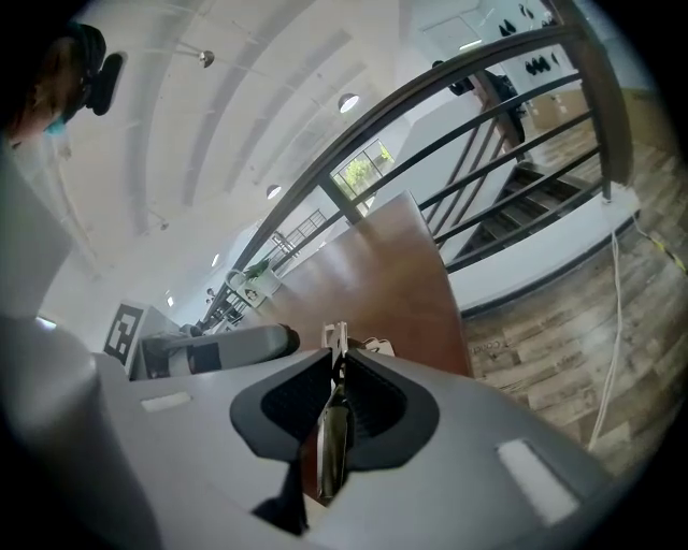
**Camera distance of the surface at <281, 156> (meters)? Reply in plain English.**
The depth of the surface at <281, 156> is 4.353 meters.

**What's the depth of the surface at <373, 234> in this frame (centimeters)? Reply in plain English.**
The depth of the surface at <373, 234> is 35.2 centimeters.

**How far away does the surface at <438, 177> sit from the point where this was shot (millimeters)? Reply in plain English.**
The range from the camera to the surface at <438, 177> is 1552 millimeters.

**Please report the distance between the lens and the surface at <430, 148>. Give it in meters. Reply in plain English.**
The distance between the lens and the surface at <430, 148> is 0.462 meters.

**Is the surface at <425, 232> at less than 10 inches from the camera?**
yep

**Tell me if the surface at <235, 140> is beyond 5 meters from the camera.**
nope

